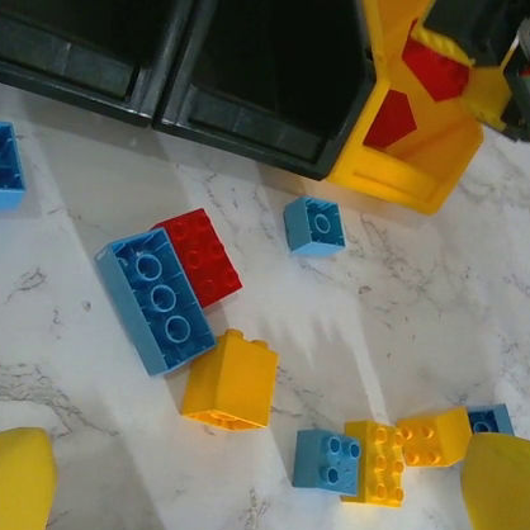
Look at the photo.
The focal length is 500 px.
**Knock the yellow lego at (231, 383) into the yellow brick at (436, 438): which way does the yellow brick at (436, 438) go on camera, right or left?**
right

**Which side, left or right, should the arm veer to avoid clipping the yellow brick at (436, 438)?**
left

